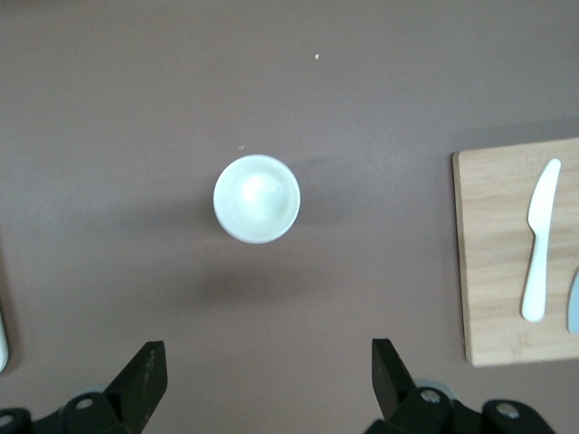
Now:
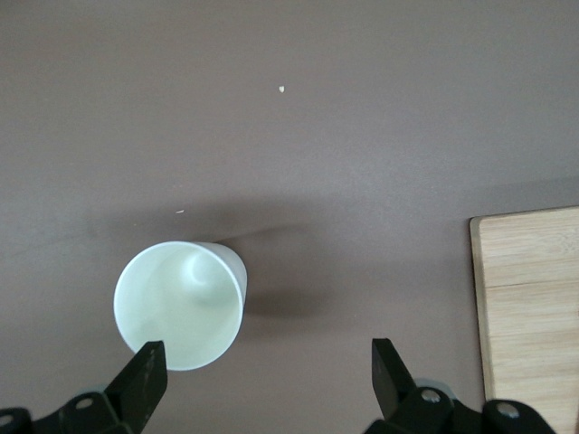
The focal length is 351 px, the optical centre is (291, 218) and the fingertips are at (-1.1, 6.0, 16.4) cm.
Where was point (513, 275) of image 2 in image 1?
[481, 191]
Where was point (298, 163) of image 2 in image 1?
[328, 111]
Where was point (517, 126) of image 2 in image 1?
[488, 85]
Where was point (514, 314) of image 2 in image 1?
[482, 220]
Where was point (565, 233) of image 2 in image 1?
[519, 162]
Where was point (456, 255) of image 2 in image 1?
[442, 180]
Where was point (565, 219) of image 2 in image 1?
[519, 151]
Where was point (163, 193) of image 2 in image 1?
[228, 134]
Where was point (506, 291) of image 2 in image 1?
[476, 203]
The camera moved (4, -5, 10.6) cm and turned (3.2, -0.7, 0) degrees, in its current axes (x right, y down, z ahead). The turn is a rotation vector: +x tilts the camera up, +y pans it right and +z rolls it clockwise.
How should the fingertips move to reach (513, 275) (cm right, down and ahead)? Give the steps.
Match in image 1: (481, 191)
Lens distortion: small
Without the rotation = (481, 191) rotated by (-3.2, 0.7, 0) degrees = (486, 211)
Shift in y = 211 - 275 = -64 px
Pixels from centre = 211 - 218 = -7 px
Depth = (focal length · move down - pixels from centre · move ahead) / shift = (351 · (-5) - (-7) · 10.6) / (-64) = (-1755 - (-74.2)) / (-64) = -1680.8 / (-64) = 26.3 cm
Right of the camera ≈ 16.8 cm
Down from the camera ≈ 4.3 cm
From the fingertips = (right, down, depth) - fingertips = (16.8, 4.3, 26.3) - (-1.1, 6.0, 16.4) = (17.9, -1.7, 9.9) cm
Is that point where the fingertips would close? no
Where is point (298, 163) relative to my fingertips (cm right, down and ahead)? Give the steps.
Match in image 1: (328, 111)
Lens distortion: small
Without the rotation = (328, 111) rotated by (-3.2, 0.7, 0) degrees = (332, 132)
Shift in x = 332 - 298 = 34 px
Pixels from centre = 332 - 291 = 41 px
Depth = (focal length · move right - pixels from centre · move ahead) / shift = (351 · 4 - 41 · 10.6) / 34 = (1404 - 434.6) / 34 = 969.4 / 34 = 28.5 cm
Right of the camera = (x - centre x) · depth / focal length = (298 - 291) · 28.5 / 351 = 0.6 cm
Down from the camera = (y - centre y) · depth / focal length = (163 - 218) · 28.5 / 351 = -4.5 cm
From the fingertips = (right, down, depth) - fingertips = (0.6, -4.5, 28.5) - (-1.1, 6.0, 16.4) = (1.7, -10.5, 12.1) cm
Is that point where the fingertips would close? no
